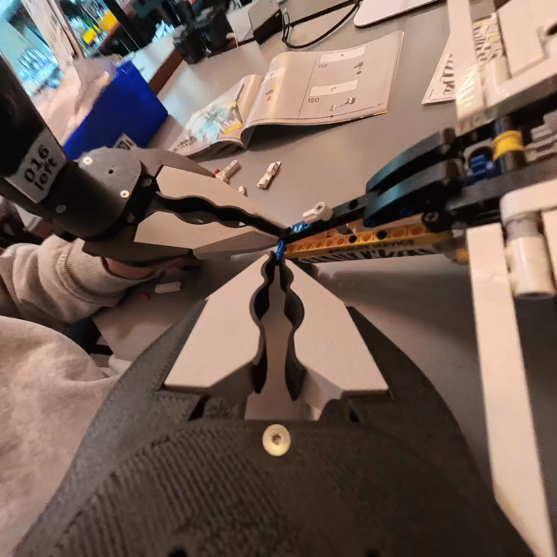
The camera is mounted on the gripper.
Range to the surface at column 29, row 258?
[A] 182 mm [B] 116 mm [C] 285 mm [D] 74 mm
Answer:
C
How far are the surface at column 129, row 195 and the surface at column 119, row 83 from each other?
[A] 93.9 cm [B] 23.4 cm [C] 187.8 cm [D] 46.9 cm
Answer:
D
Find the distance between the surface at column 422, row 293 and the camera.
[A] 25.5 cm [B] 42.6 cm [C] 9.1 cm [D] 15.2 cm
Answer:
D
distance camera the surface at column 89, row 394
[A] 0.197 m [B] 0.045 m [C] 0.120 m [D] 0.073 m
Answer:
A
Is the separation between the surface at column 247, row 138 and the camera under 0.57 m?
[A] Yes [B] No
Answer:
A
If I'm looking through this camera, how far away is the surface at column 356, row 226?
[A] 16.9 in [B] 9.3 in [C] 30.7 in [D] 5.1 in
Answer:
D
